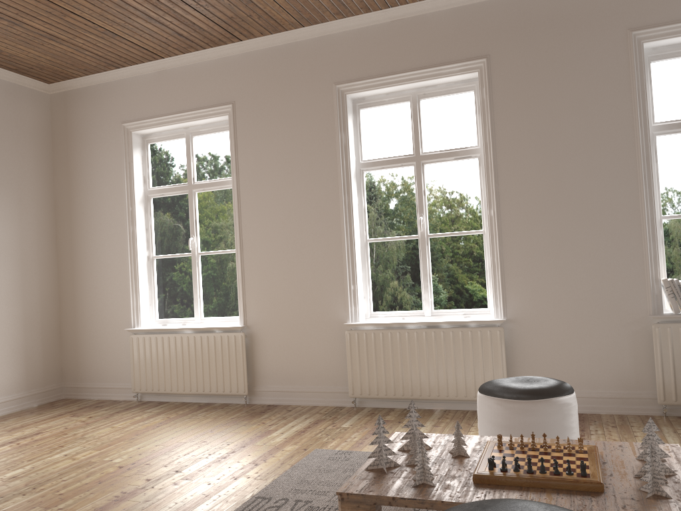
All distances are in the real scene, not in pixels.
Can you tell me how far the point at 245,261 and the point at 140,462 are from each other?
198 centimetres

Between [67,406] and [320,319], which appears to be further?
[67,406]

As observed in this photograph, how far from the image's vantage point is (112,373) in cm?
560

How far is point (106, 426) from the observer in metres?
4.54

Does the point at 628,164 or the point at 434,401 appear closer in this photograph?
the point at 628,164

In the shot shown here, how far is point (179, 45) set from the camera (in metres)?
5.06

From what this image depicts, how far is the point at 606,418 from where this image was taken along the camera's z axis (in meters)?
3.94

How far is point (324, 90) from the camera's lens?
4832 millimetres

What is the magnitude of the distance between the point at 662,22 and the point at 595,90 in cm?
59

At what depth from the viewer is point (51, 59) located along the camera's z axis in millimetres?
5183

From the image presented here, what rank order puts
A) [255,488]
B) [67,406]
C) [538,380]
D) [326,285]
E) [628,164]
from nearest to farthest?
1. [255,488]
2. [538,380]
3. [628,164]
4. [326,285]
5. [67,406]

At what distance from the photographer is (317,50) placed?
191 inches

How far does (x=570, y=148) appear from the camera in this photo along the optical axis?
4.15 meters

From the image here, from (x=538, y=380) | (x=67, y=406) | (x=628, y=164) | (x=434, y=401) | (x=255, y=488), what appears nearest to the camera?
(x=255, y=488)

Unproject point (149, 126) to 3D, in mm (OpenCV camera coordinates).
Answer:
(-1780, -1204, 5489)

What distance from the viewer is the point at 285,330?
4947mm

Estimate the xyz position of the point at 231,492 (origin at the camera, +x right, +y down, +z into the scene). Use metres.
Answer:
(-0.55, 1.19, 2.97)

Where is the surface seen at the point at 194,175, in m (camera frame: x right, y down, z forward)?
(-1.36, -0.74, 5.51)

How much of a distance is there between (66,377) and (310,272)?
2831 mm

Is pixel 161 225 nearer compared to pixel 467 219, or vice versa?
pixel 467 219

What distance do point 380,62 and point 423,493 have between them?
353 cm

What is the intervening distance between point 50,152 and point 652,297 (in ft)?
18.0

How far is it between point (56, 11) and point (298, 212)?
7.57ft
